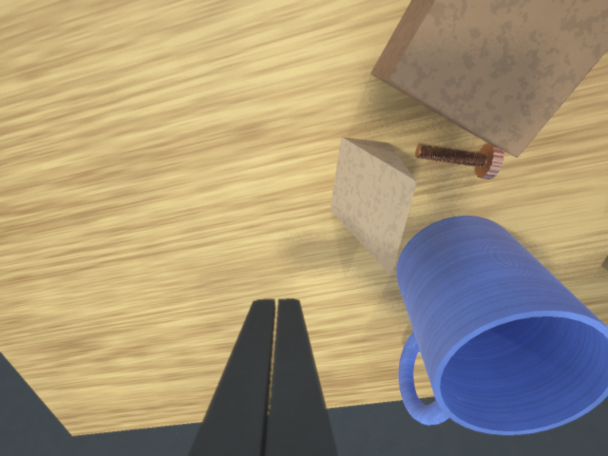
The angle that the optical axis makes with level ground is 63°.
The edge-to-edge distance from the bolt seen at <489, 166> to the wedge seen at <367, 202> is 1.5 centimeters.
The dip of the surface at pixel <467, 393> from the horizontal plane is 90°.
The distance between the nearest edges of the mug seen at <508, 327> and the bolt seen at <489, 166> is 2.8 centimeters.
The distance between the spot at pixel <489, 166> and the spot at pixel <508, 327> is 10.6 centimeters.
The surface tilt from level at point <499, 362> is 90°.
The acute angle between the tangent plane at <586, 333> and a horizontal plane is 90°.
